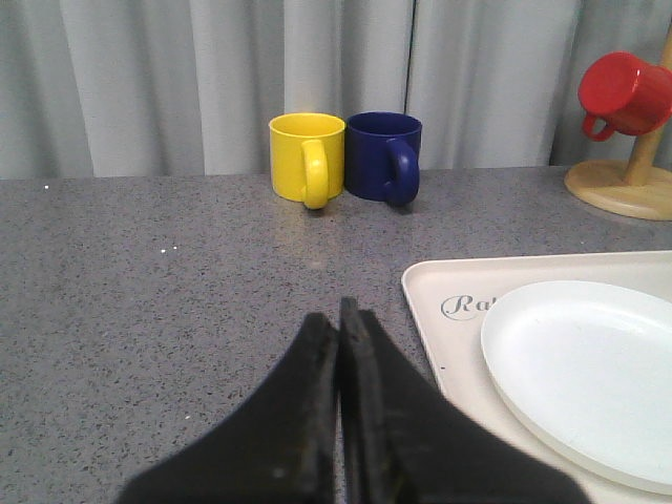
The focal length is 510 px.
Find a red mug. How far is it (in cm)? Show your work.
Position in the image: (624, 89)
Opposite edges: (625, 51), (625, 133)
Size in the image = 133 - 51 = 82 px
Physical size ≈ 8.3 cm
Distance = focal length × physical size / size in the image = 510 × 8.3 / 82 = 51.6 cm
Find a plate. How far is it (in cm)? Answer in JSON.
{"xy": [578, 352], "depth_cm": 37.9}
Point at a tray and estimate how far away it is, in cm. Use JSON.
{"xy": [452, 294], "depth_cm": 44.2}
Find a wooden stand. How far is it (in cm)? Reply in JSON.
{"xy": [633, 188], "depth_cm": 61.2}
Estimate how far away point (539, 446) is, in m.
0.311
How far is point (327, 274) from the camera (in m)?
0.469
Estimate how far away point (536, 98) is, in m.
0.651
